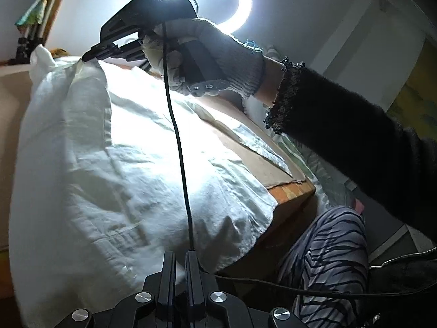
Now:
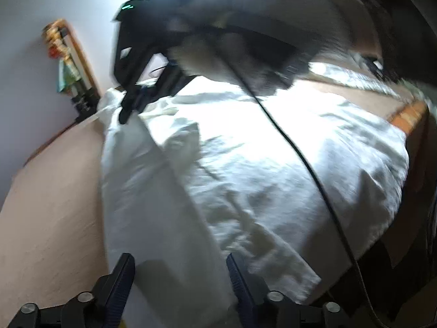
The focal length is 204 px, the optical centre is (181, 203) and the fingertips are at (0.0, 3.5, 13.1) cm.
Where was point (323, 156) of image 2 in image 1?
[201, 196]
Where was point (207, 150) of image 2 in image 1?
[116, 152]
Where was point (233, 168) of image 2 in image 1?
[131, 178]
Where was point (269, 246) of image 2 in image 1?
[147, 242]
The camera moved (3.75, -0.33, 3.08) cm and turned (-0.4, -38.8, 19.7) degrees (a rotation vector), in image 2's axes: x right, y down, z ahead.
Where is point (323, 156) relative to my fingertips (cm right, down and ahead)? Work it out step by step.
In image 1: (201, 196)
Lens distortion: too large to triangulate
Depth ≈ 14.1 cm
Right of the camera ≈ 12.3 cm
Down from the camera ≈ -4.0 cm
Offset = (right, down, depth) - fingertips = (12.3, -4.0, 14.1) - (0.0, 3.5, 13.1) = (12.3, -7.5, 1.0) cm
Would closing now pinch that exact spot? no
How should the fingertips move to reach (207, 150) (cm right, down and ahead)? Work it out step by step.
In image 1: (116, 152)
Lens distortion: too large to triangulate
Depth ≈ 19.3 cm
Right of the camera ≈ 2.6 cm
Down from the camera ≈ -5.2 cm
Offset = (right, down, depth) - fingertips = (2.6, -5.2, 19.3) - (0.0, 3.5, 13.1) = (2.6, -8.7, 6.2) cm
Would closing now pinch that exact spot? no
